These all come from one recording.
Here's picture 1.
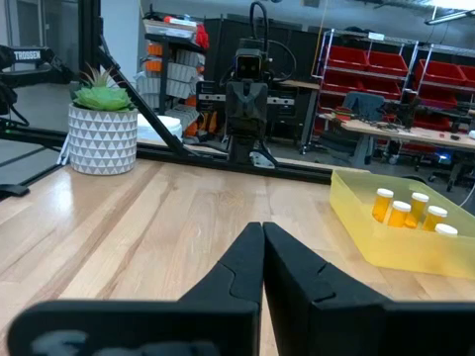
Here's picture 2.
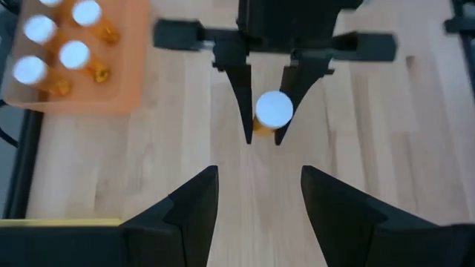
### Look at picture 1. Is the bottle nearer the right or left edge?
right

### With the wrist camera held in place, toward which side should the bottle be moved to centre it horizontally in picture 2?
right

